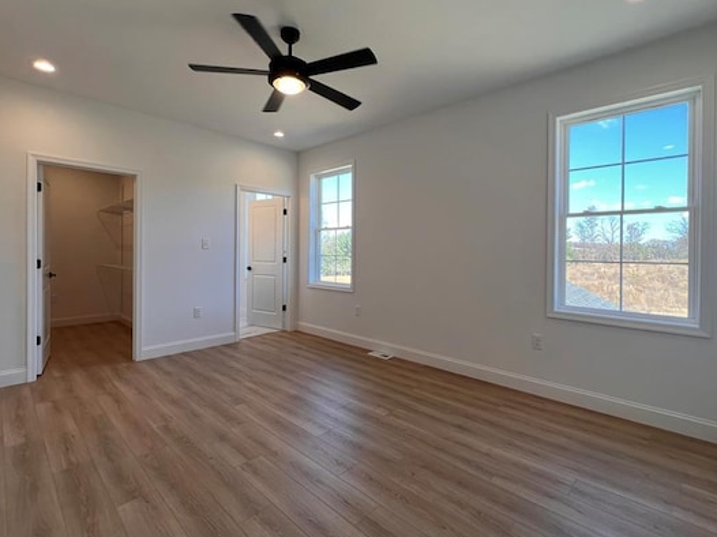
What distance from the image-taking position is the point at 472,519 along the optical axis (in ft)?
5.60

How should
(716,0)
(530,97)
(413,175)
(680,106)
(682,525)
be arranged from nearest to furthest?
(682,525)
(716,0)
(680,106)
(530,97)
(413,175)

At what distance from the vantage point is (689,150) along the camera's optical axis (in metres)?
2.45

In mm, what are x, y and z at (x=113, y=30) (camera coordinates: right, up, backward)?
(-1700, 1660, -2423)

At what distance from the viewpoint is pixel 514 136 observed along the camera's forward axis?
10.5 ft

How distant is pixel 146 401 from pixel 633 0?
14.4 feet

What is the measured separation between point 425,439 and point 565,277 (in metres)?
1.81

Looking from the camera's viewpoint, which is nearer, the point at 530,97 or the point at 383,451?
the point at 383,451

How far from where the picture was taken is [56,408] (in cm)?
283

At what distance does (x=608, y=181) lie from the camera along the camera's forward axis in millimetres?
2801

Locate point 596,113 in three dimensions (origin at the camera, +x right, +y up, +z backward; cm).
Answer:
(193, 126, -282)

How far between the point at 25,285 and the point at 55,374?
2.99ft

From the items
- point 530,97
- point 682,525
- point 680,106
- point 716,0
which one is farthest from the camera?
point 530,97

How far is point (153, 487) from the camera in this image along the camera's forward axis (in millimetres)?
1920

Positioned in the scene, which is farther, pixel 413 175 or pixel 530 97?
pixel 413 175

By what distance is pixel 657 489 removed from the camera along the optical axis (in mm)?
1927

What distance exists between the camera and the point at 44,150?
132 inches

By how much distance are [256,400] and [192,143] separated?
10.3 feet

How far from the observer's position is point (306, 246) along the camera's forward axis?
5.42 meters

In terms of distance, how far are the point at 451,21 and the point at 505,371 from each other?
2883 mm

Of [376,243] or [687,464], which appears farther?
[376,243]

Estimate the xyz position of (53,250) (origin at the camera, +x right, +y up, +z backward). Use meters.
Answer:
(-4.83, 0.31, -5.71)

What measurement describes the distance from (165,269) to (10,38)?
2.37 metres
